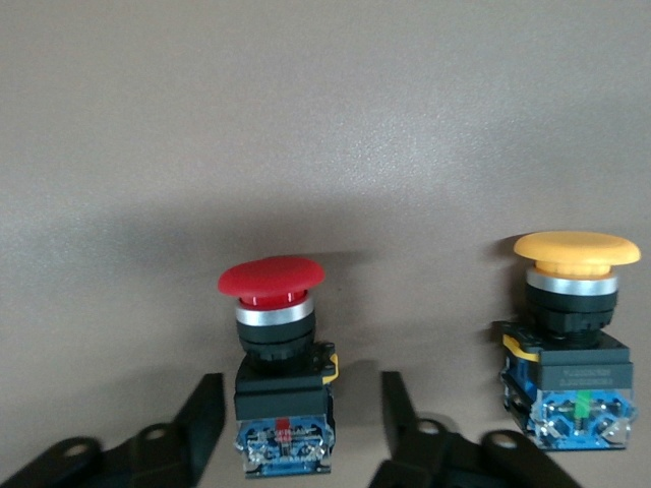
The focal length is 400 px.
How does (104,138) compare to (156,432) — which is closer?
(156,432)

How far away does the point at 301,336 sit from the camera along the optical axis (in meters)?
0.143

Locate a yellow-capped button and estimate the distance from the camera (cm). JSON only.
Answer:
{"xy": [574, 254], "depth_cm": 13.7}

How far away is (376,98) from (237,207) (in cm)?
7.0

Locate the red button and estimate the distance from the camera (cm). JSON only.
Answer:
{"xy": [271, 280], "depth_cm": 14.0}

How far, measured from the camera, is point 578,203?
0.520 ft

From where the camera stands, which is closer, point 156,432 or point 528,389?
point 156,432

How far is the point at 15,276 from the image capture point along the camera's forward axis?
16.3 centimetres

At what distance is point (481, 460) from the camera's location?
10.3 centimetres

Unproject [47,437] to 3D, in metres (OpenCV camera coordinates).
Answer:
(-0.124, 0.085, 0.173)

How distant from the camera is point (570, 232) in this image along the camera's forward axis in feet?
0.509

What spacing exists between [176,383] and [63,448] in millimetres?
68

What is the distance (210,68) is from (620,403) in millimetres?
194

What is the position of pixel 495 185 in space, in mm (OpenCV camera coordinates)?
(67, -24, 157)

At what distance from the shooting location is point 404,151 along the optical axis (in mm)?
156

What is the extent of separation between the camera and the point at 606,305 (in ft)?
0.437

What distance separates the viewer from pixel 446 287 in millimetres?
163

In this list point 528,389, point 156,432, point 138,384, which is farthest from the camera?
point 138,384
